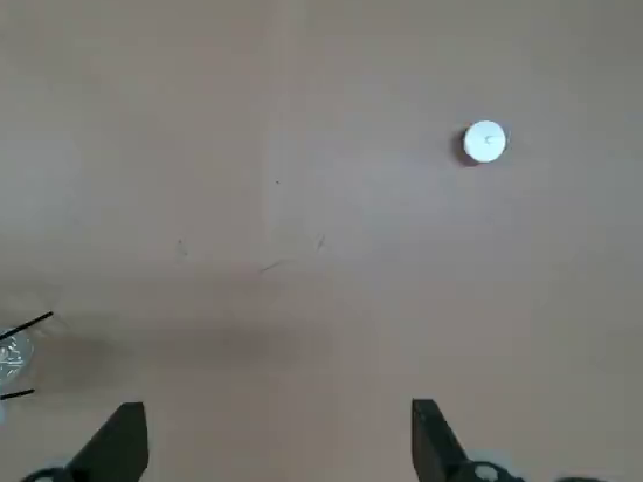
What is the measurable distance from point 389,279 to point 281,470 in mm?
310

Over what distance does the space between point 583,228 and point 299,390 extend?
17.43 inches

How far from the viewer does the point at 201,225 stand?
615mm

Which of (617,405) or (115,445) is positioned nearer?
(115,445)

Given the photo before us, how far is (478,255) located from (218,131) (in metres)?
0.390

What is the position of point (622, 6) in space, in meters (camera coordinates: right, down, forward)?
(0.393, -0.307, 0.603)

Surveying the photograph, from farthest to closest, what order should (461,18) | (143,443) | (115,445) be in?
(461,18) > (143,443) > (115,445)

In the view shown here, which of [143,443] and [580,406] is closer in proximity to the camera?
[143,443]

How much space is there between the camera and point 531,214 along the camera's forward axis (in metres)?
0.614

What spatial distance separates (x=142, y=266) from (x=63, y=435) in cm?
27.0

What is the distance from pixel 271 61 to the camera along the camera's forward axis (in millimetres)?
607

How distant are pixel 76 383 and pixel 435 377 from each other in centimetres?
50.2

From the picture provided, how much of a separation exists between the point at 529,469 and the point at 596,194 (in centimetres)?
38.8

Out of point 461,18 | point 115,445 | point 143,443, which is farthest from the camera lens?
point 461,18

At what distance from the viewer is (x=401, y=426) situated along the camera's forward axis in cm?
62.7

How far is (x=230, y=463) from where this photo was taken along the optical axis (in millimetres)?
628

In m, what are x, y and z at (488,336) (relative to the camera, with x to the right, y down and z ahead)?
(0.227, 0.130, 0.621)

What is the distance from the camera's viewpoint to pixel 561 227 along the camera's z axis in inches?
24.20

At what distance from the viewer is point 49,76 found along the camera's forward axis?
605mm

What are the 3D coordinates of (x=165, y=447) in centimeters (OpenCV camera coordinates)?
(-22.1, 29.2, 62.7)

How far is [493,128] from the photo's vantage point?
1.909ft

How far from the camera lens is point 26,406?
62.3cm

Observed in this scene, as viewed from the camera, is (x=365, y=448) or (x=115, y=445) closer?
(x=115, y=445)
